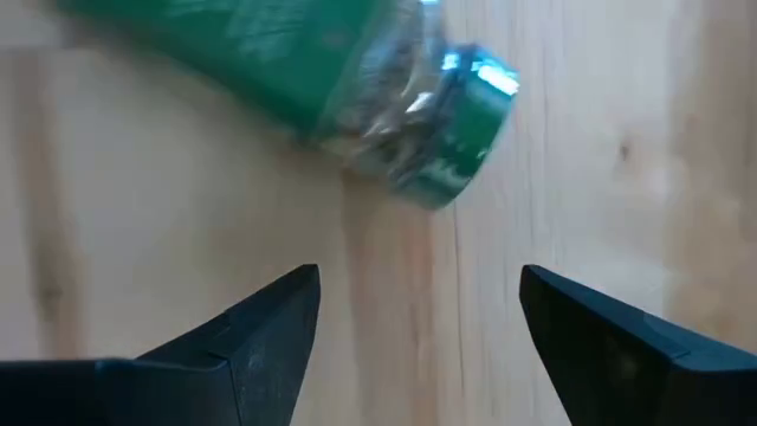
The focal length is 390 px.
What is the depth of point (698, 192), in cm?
16.0
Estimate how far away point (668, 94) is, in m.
0.152
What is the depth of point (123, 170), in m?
0.110
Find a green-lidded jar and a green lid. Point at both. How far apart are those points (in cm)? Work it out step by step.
Green-lidded jar: pixel (393, 98), depth ≈ 9.1 cm
Green lid: pixel (487, 84), depth ≈ 9.1 cm
Difference across the image ≈ 2.3 cm
Depth difference = 9.1 - 9.1 = 0.0 cm
Total distance = √(difference across the image² + depth difference²) = √(2.3² + 0.0²) = 2.3 cm
